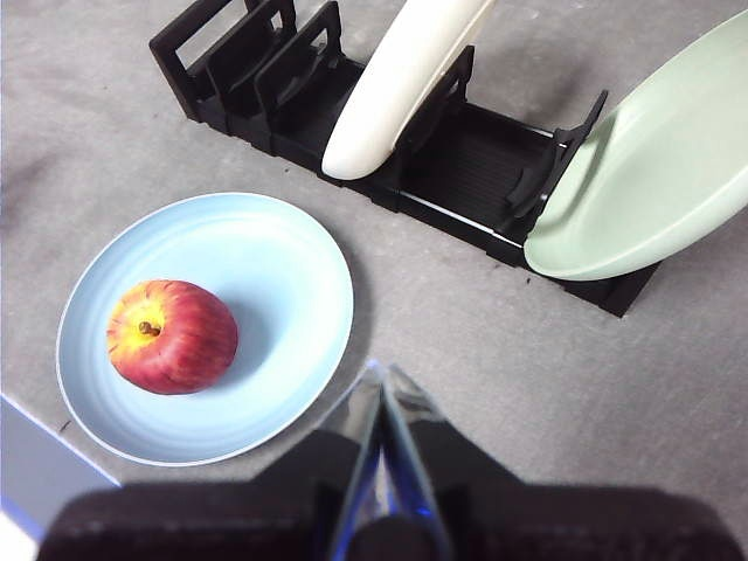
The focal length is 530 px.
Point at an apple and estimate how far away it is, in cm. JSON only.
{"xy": [172, 336], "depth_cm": 29.7}
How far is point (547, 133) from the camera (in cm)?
41.1
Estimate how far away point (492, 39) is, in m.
0.50
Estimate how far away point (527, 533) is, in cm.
5.3
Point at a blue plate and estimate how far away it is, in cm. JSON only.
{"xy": [253, 250], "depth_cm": 39.9}
